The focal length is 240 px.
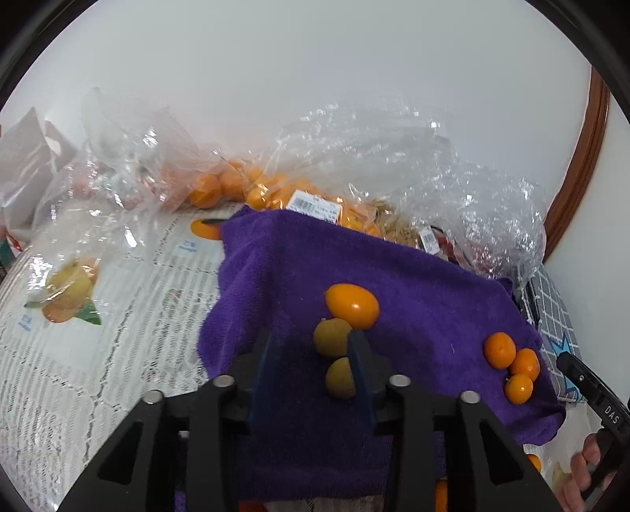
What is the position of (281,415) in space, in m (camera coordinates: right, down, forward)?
(-0.017, 0.078, 0.116)

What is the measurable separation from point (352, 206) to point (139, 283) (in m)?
0.23

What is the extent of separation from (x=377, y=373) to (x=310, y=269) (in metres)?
0.13

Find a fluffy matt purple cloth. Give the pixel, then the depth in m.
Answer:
[414,284], 0.248 m

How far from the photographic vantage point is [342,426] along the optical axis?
0.396 feet

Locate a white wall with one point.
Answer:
[315, 59]

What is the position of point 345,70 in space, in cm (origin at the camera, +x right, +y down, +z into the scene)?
(4.4, -27.5, 24.3)

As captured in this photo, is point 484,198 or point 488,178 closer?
point 488,178

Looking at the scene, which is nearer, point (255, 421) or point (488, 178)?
point (255, 421)

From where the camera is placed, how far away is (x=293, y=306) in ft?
0.58

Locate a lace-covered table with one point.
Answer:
[98, 354]

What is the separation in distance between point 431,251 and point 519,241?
0.17 metres

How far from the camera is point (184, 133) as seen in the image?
0.646 ft

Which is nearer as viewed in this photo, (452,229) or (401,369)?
(401,369)

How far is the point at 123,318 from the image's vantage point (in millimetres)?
125

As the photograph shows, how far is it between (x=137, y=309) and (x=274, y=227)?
12.6cm

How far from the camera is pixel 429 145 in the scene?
0.30 meters

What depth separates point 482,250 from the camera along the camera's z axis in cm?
30.6

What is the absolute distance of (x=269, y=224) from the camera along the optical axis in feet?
0.64

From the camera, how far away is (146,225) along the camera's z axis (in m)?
0.18
